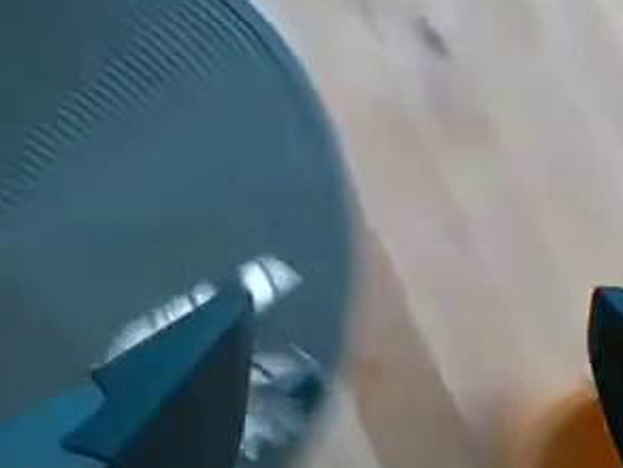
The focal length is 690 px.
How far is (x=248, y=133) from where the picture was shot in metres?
0.35

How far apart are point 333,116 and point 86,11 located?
0.14 metres

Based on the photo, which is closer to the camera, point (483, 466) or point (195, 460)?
point (195, 460)

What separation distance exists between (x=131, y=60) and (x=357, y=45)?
0.389 feet

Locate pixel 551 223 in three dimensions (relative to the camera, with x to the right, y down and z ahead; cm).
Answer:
(12.3, -0.6, 34.3)

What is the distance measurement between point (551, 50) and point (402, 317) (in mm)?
163

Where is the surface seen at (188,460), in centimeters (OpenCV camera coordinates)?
(-1.3, 2.5, 7.8)

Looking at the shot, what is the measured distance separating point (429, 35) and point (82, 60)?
183mm

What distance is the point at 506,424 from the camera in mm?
330

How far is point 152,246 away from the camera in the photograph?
348 millimetres

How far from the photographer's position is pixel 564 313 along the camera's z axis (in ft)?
1.10

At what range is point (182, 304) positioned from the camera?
0.34 metres

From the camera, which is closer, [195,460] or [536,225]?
[195,460]

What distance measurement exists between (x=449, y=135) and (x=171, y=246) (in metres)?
0.15

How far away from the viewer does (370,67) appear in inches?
14.17

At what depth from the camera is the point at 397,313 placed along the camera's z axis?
1.117ft

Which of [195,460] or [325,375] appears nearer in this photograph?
[195,460]

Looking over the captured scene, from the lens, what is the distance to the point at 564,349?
33.4 centimetres

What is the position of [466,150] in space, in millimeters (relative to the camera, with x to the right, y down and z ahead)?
(81, -43, 351)

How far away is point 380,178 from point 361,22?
86mm

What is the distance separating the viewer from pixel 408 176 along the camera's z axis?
1.149ft
